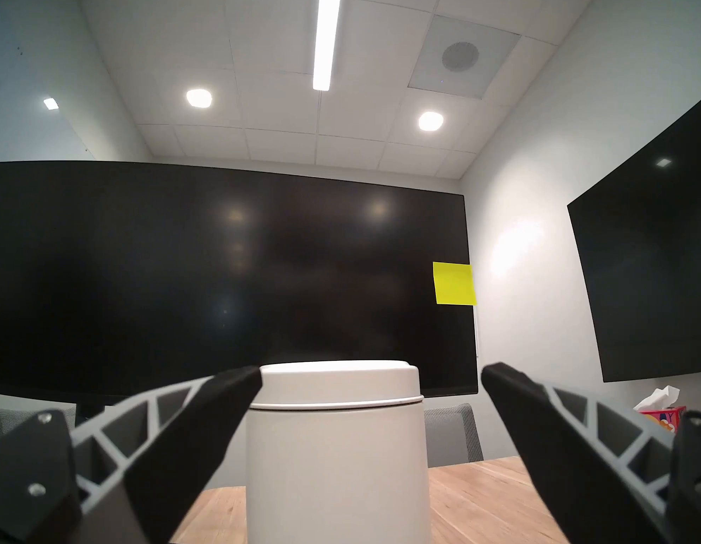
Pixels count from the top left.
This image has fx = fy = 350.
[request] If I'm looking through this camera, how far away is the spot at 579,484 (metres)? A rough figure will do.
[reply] 0.06 m
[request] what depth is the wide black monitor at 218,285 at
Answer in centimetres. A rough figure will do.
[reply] 50 cm
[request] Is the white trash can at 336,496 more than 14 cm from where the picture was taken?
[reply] yes
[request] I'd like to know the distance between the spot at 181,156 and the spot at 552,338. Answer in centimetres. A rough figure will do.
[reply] 351 cm
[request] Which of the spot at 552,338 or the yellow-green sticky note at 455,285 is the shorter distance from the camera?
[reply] the yellow-green sticky note at 455,285
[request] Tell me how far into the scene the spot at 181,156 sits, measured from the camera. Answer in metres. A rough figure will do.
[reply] 3.26 m
